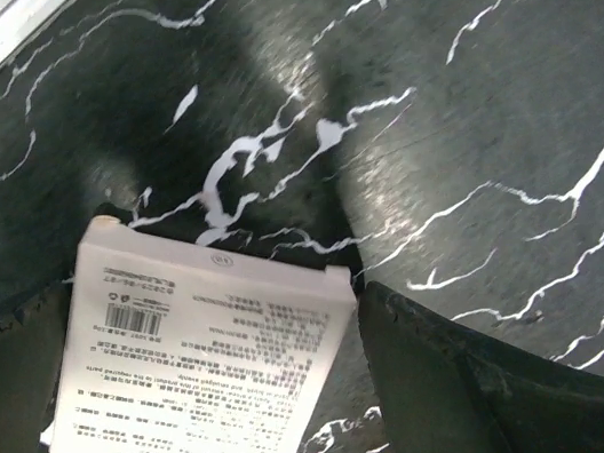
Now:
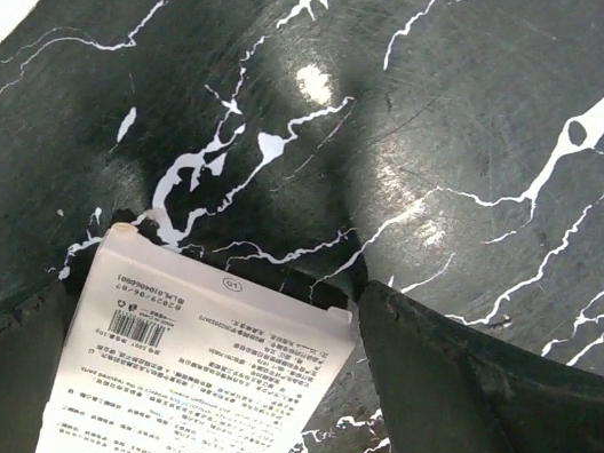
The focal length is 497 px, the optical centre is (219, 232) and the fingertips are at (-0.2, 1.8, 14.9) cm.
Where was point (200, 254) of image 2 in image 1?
[247, 241]
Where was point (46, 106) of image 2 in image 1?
[103, 81]
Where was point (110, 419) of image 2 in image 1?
[125, 414]
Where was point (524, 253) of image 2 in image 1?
[562, 251]
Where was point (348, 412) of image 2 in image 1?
[376, 402]
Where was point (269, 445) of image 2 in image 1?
[288, 417]
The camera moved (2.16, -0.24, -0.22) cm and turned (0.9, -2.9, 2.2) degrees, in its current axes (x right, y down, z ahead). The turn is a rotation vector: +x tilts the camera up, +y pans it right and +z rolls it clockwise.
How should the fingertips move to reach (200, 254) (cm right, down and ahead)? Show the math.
Match in image 1: (247, 241)
Lens distortion: small
Corrected for the turn = (247, 241) rotated by (-0.9, 2.9, -2.2) degrees = (273, 247)
Disparity in x = 273 - 200 = 73 px
Pixels from centre = 273 - 219 = 54 px
Depth = (focal length · move right - pixels from centre · move ahead) / disparity = (497 · 2.16 - 54 · (-0.22)) / 73 = (1073.52 - (-11.88)) / 73 = 1085.4 / 73 = 14.9 cm
Right of the camera = (x - centre x) · depth / focal length = (200 - 219) · 14.9 / 497 = -0.6 cm
Down from the camera = (y - centre y) · depth / focal length = (254 - 232) · 14.9 / 497 = 0.7 cm
Offset = (right, down, depth) - fingertips = (-0.6, 0.7, 14.9) - (-0.2, 1.8, 14.9) = (-0.4, -1.1, 0.0) cm
If I closed now, would that point be between the fingertips? maybe
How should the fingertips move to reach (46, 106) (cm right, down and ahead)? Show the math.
Match in image 1: (103, 81)
Lens distortion: small
Corrected for the turn = (103, 81) rotated by (-0.9, 2.9, -2.2) degrees = (124, 95)
Disparity in x = 124 - 46 = 78 px
Pixels from centre = 124 - 219 = -95 px
Depth = (focal length · move right - pixels from centre · move ahead) / disparity = (497 · 2.16 - (-95) · (-0.22)) / 78 = (1073.52 - 20.9) / 78 = 1052.62 / 78 = 13.5 cm
Right of the camera = (x - centre x) · depth / focal length = (46 - 219) · 13.5 / 497 = -4.7 cm
Down from the camera = (y - centre y) · depth / focal length = (106 - 232) · 13.5 / 497 = -3.4 cm
Offset = (right, down, depth) - fingertips = (-4.7, -3.4, 13.5) - (-0.2, 1.8, 14.9) = (-4.5, -5.2, -1.4) cm
If I closed now, would that point be between the fingertips? no
